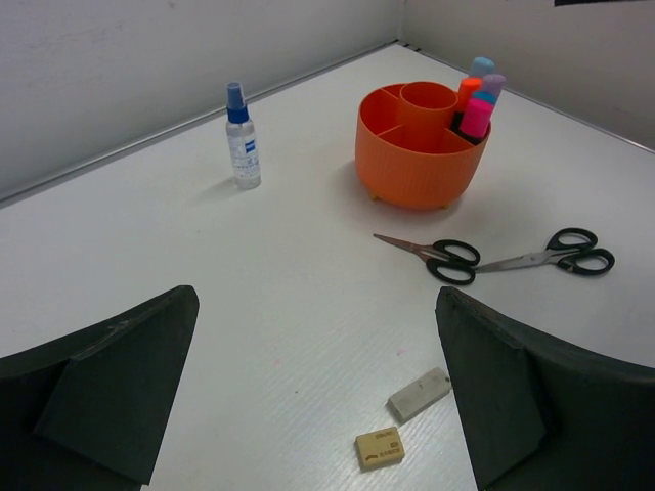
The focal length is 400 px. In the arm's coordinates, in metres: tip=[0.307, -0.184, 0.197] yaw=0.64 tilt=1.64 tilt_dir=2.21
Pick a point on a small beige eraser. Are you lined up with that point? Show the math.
Small beige eraser: at (381, 449)
Going straight down, the gripper lands at: (319, 457)
Error right in the image ~ 0.046 m
Error up in the image ~ 0.003 m
Image right, in the arm's axes = (cos(yaw), sin(yaw)) = (cos(0.64), sin(0.64)) = (0.802, 0.597)
Image up, in the arm's axes = (-sin(yaw), cos(yaw)) = (-0.597, 0.802)
Move = error right * image right + error up * image up = 0.046 * (0.802, 0.597) + 0.003 * (-0.597, 0.802) = (0.035, 0.030) m
Goal = tip + move = (0.307, -0.184) + (0.035, 0.030) = (0.342, -0.154) m
Length of the move = sqrt(0.035**2 + 0.030**2) = 0.046 m
Lined up (within 0.02 m)? 0.046 >= 0.02, so no
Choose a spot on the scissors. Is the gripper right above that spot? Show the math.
Scissors: at (437, 258)
Going straight down, the gripper lands at: (319, 457)
Error right in the image ~ 0.122 m
Error up in the image ~ 0.194 m
Image right, in the arm's axes = (cos(yaw), sin(yaw)) = (cos(0.64), sin(0.64)) = (0.802, 0.597)
Image up, in the arm's axes = (-sin(yaw), cos(yaw)) = (-0.597, 0.802)
Move = error right * image right + error up * image up = 0.122 * (0.802, 0.597) + 0.194 * (-0.597, 0.802) = (-0.018, 0.228) m
Goal = tip + move = (0.307, -0.184) + (-0.018, 0.228) = (0.289, 0.044) m
Length of the move = sqrt((-0.018)**2 + 0.228**2) = 0.229 m
Lined up (within 0.02 m)? 0.229 >= 0.02, so no
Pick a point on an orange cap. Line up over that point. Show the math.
Orange cap: at (472, 84)
Going straight down, the gripper lands at: (319, 457)
Error right in the image ~ 0.155 m
Error up in the image ~ 0.319 m
Image right, in the arm's axes = (cos(yaw), sin(yaw)) = (cos(0.64), sin(0.64)) = (0.802, 0.597)
Image up, in the arm's axes = (-sin(yaw), cos(yaw)) = (-0.597, 0.802)
Move = error right * image right + error up * image up = 0.155 * (0.802, 0.597) + 0.319 * (-0.597, 0.802) = (-0.066, 0.348) m
Goal = tip + move = (0.307, -0.184) + (-0.066, 0.348) = (0.241, 0.164) m
Length of the move = sqrt((-0.066)**2 + 0.348**2) = 0.354 m
Already lined up (within 0.02 m)? 0.354 >= 0.02, so no
